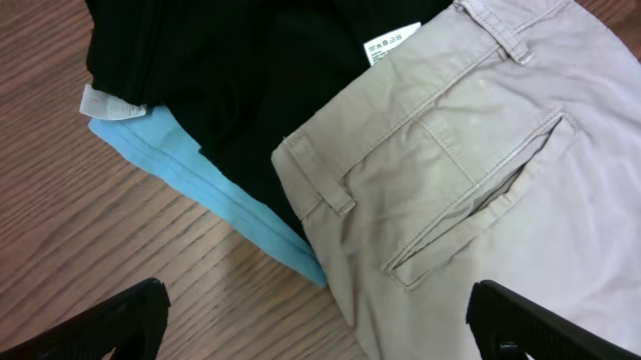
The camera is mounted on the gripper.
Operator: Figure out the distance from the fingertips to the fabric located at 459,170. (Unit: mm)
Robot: approx 128 mm
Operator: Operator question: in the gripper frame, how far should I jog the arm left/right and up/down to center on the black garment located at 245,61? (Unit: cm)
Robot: Aligning the claw with the black garment located at 245,61 in gripper coordinates takes 4.2 cm left and 5.5 cm up.
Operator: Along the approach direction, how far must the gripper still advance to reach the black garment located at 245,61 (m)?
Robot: Something like 0.124 m.
